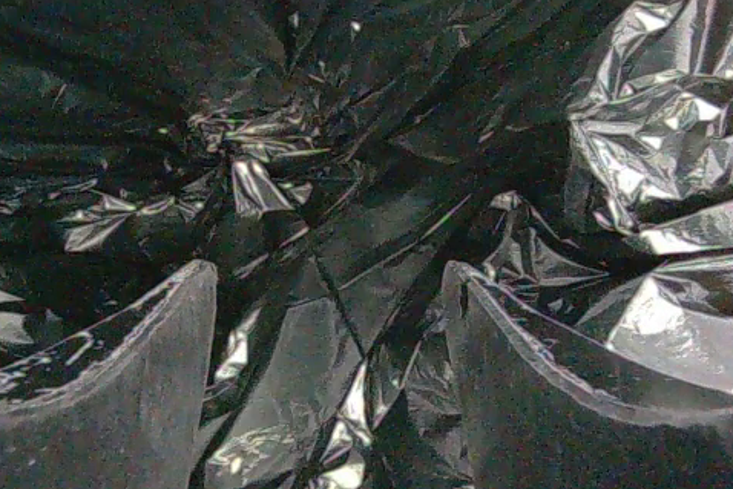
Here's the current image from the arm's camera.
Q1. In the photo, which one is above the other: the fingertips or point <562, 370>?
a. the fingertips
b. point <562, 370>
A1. a. the fingertips

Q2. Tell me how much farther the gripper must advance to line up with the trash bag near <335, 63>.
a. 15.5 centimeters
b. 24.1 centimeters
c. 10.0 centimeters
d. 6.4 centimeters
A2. c. 10.0 centimeters

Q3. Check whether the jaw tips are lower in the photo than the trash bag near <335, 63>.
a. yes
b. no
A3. a. yes

